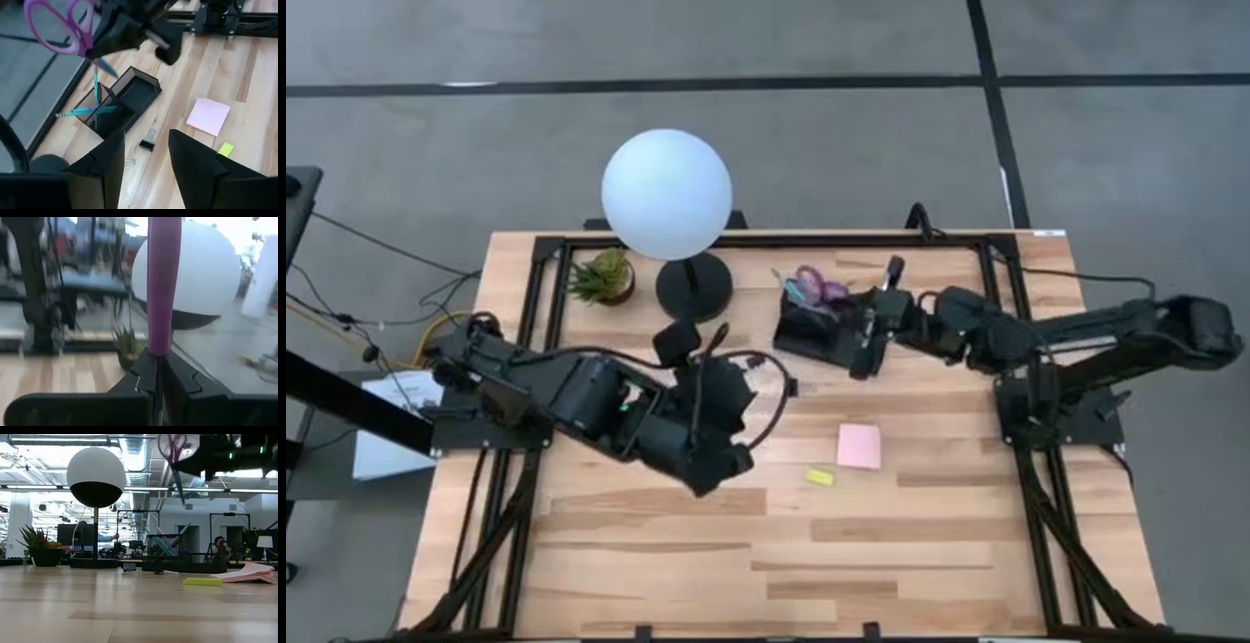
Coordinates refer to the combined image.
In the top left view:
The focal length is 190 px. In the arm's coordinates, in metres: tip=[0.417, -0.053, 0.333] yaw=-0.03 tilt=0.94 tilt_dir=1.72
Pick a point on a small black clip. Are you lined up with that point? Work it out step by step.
Small black clip: at (146, 144)
Where the gripper would land if it went straight down: (176, 201)
Gap right in the picture ≈ -0.055 m
Gap up in the picture ≈ 0.124 m
Picture right, in the arm's axes = (cos(yaw), sin(yaw)) = (cos(-0.03), sin(-0.03)) = (1.000, -0.030)
Picture up, in the arm's axes = (-sin(yaw), cos(yaw)) = (0.030, 1.000)
Move = gap right × picture right + gap up × picture up = -0.055 × (1.000, -0.030) + 0.124 × (0.030, 1.000) = (-0.051, 0.126) m
Target = tip + move = (0.417, -0.053) + (-0.051, 0.126) = (0.366, 0.073) m
Distance to move = √((-0.051)² + 0.126²) = 0.136 m
Lined up (within 0.02 m)? 0.136 ≥ 0.02, so no
